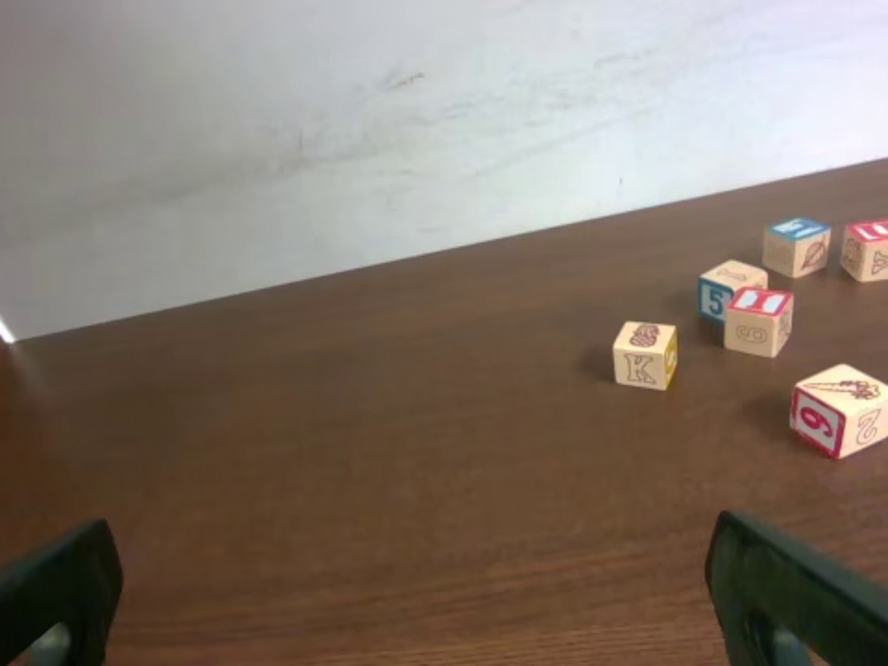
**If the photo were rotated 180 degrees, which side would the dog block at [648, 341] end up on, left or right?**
left

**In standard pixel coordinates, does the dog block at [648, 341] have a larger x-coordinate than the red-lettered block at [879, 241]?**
no

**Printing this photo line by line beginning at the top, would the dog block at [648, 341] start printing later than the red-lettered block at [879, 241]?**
yes

